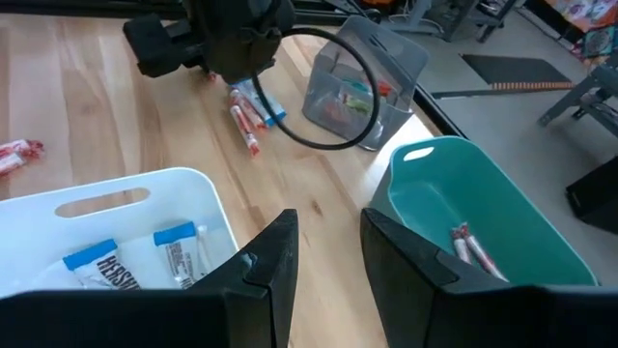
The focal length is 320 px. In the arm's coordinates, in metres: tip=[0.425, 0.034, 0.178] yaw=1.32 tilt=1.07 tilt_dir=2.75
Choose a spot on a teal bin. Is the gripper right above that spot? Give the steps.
Teal bin: at (424, 193)
Spot straight below the gripper: (263, 340)
Gap right in the picture ≈ 0.189 m
Gap up in the picture ≈ 0.177 m
Picture right, in the arm's axes = (cos(yaw), sin(yaw)) = (cos(1.32), sin(1.32)) = (0.248, 0.969)
Picture up, in the arm's axes = (-sin(yaw), cos(yaw)) = (-0.969, 0.248)
Move = gap right × picture right + gap up × picture up = 0.189 × (0.248, 0.969) + 0.177 × (-0.969, 0.248) = (-0.125, 0.227) m
Target = tip + move = (0.425, 0.034) + (-0.125, 0.227) = (0.300, 0.261) m
Distance to move = √((-0.125)² + 0.227²) = 0.259 m
Lined up (within 0.02 m)? 0.259 ≥ 0.02, so no
